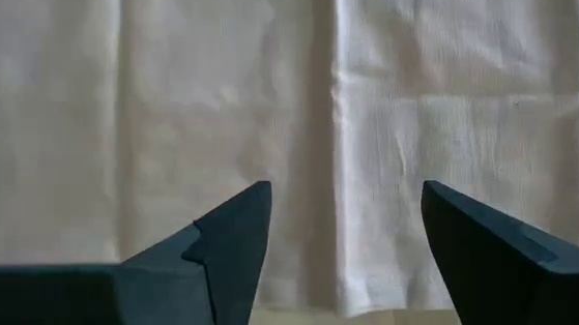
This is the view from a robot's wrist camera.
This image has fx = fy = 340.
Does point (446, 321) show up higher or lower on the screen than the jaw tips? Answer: Lower
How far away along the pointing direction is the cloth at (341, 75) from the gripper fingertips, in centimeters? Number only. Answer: 6.7
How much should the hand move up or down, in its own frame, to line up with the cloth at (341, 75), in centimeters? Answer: 2.8 up
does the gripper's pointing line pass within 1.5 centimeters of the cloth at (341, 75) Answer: No
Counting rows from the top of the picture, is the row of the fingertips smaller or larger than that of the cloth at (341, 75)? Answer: Larger
